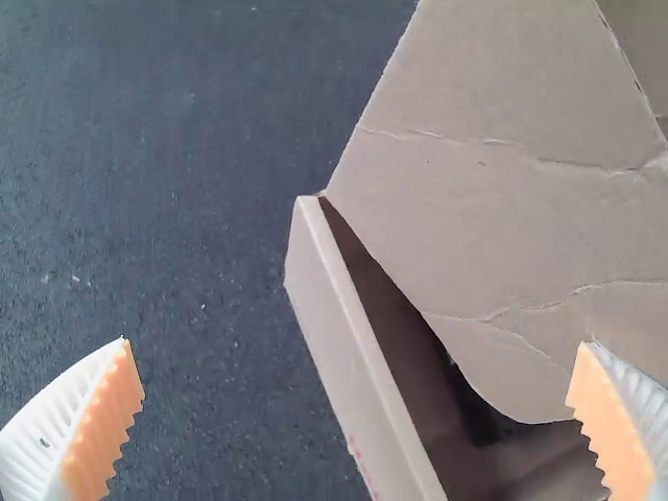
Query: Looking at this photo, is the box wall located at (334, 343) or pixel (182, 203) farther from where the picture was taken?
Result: pixel (182, 203)
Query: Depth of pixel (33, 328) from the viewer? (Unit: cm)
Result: 22.1
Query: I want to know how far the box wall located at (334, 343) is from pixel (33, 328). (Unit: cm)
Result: 14.3
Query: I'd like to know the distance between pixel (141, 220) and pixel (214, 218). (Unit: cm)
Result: 3.5
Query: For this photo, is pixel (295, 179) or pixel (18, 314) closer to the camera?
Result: pixel (18, 314)
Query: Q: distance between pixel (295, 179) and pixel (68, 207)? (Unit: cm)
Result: 11.4
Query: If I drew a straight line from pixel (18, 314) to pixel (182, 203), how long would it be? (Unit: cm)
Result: 9.8
